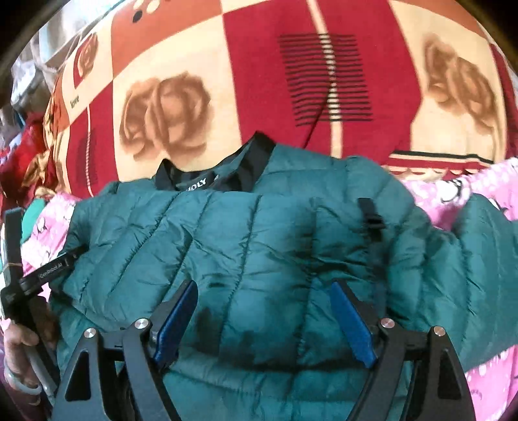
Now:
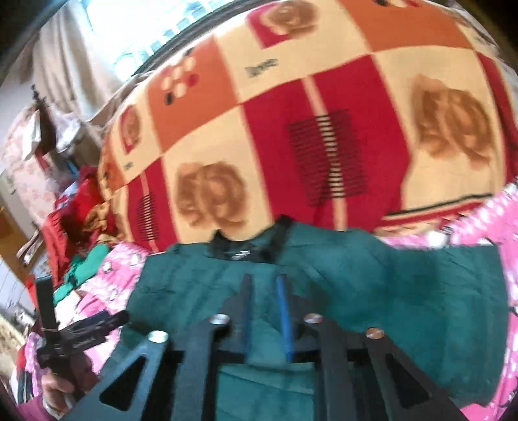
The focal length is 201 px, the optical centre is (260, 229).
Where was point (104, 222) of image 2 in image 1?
[43, 174]
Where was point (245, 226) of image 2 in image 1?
[206, 151]
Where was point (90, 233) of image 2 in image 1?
[28, 189]
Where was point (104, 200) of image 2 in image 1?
[47, 147]
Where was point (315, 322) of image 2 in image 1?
on the gripper
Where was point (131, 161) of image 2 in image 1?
[78, 95]
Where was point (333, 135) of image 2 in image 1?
[335, 54]
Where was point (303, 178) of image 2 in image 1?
[292, 93]
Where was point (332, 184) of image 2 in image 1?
[330, 105]
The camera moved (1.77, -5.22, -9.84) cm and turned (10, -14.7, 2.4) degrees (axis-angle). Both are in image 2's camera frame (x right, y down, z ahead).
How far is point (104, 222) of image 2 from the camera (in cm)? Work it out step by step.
Match in image 1: (43, 174)
Lens distortion: too large to triangulate
Depth by eye ~ 62.2 cm
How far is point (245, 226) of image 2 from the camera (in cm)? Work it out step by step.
Match in image 1: (206, 151)
Lens distortion: too large to triangulate
Depth by eye ~ 38.7 cm
